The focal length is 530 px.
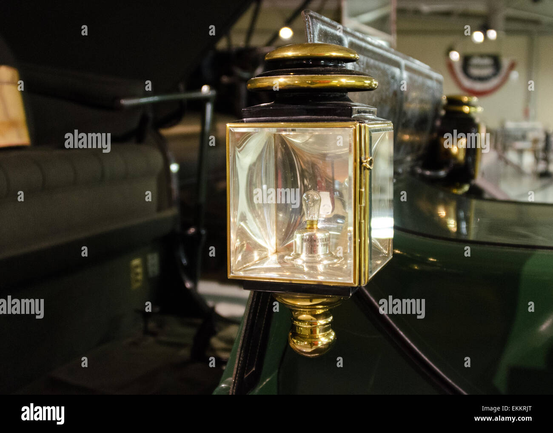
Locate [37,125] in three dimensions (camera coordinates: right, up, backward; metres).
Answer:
(-1.06, 0.41, -2.36)

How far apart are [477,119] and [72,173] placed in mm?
1481

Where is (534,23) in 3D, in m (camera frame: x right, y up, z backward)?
(6.92, 5.18, -14.26)

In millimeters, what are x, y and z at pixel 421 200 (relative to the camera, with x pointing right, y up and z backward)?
(412, 47, -1514)

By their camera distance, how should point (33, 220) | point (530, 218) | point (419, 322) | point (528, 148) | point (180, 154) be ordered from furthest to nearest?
point (528, 148), point (180, 154), point (33, 220), point (530, 218), point (419, 322)

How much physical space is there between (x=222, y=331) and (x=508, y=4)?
39.8 ft

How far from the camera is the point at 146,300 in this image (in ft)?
7.30

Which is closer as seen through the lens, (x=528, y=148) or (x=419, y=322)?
(x=419, y=322)

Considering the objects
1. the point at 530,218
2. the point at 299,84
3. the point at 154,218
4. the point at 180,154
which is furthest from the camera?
the point at 180,154

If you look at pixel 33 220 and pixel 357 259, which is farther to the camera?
pixel 33 220

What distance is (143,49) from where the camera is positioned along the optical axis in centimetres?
312

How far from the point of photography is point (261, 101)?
3.44 meters

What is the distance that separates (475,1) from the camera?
436 inches

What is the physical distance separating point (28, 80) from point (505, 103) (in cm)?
1528

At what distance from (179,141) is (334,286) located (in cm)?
309

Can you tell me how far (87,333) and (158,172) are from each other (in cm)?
77

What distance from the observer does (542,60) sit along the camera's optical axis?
14.9 m

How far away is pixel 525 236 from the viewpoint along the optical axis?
3.44 ft

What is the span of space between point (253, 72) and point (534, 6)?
10723 mm

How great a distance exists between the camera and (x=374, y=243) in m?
0.81

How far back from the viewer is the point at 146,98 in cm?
198

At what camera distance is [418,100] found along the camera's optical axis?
1722 millimetres

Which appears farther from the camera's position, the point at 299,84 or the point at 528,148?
the point at 528,148
